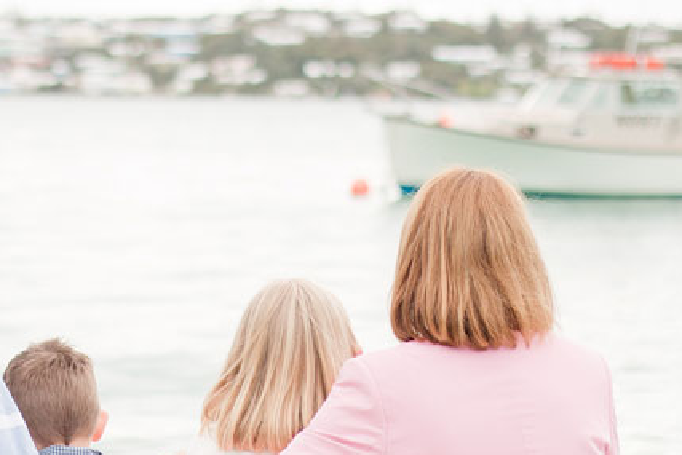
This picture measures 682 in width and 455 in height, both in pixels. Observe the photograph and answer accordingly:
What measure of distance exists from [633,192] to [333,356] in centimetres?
2588

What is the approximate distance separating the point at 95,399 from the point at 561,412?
0.94 metres

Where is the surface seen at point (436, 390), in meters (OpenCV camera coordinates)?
(0.16, 0.28, 2.65)

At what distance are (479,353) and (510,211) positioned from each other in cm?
25

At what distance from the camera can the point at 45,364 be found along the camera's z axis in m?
2.98

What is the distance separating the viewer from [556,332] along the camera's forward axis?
280 cm

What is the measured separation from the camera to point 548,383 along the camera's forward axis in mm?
2689

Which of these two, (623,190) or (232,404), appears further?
(623,190)

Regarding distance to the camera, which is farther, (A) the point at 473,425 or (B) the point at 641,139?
(B) the point at 641,139

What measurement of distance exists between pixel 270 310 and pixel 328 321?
108 millimetres

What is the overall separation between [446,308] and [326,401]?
26 centimetres

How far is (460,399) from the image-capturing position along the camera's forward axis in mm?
2651

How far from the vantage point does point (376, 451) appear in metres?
2.61

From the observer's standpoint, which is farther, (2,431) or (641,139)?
(641,139)

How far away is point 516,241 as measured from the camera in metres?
2.66

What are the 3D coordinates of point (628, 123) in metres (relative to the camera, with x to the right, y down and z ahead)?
(5.04, -1.82, 27.92)

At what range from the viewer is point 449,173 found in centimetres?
273

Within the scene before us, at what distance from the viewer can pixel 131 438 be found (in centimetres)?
1070

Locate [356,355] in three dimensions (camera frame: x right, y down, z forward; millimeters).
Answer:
(28, 231, 2809)

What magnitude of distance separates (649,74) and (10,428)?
2593 cm

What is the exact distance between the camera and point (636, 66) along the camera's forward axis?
90.2 ft
